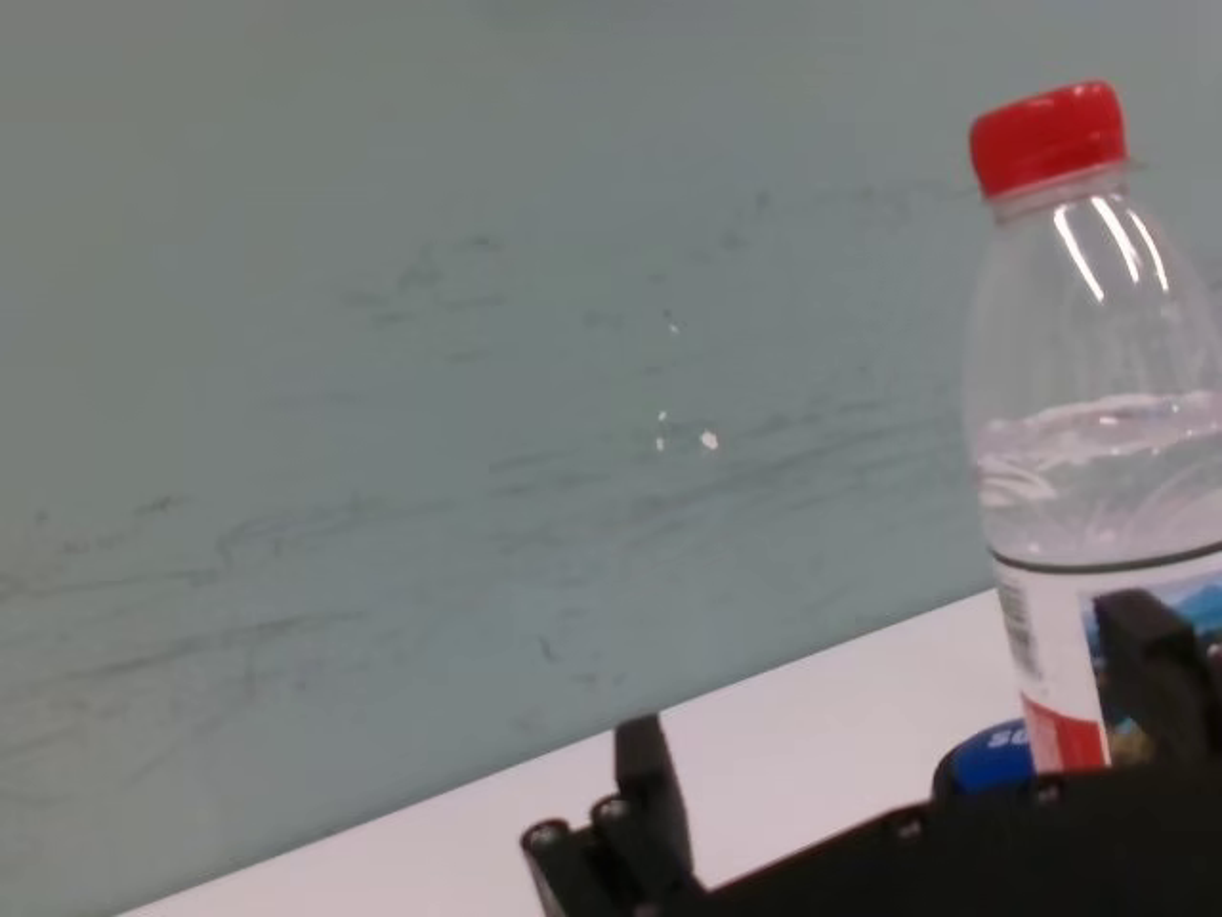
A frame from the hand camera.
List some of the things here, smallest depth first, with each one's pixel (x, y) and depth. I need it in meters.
- clear plastic water bottle: [1093, 377]; 0.248 m
- blue round object: [999, 755]; 0.360 m

